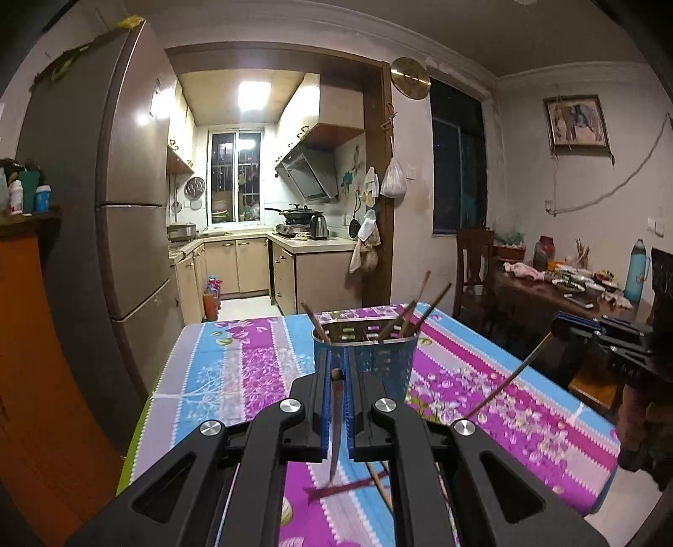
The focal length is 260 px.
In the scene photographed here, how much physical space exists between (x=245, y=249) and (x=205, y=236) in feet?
1.735

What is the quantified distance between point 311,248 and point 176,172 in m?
2.244

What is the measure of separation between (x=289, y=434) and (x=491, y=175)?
8.761 feet

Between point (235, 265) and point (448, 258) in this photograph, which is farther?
point (235, 265)

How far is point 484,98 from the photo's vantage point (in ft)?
5.641

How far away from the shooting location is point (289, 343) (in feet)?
1.937

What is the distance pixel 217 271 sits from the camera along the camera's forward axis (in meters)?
2.884

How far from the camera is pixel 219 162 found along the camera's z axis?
2985mm

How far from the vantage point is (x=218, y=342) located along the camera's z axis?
1.897 ft

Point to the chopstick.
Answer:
(335, 425)

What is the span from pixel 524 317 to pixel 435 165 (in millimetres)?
1280

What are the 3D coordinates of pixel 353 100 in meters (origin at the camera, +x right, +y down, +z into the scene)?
(0.129, -1.373, 1.549)

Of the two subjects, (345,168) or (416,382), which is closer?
(416,382)

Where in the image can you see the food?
(576, 280)

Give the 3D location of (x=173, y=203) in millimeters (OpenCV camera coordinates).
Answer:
(-2120, -1091, 2770)

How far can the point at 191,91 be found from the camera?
167.6cm

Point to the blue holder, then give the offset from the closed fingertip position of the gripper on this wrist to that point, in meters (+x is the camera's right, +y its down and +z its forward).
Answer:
(365, 358), offset (0.039, 0.059, 0.198)

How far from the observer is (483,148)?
1921 mm

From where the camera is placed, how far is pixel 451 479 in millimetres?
55

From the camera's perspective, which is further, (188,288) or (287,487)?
(188,288)
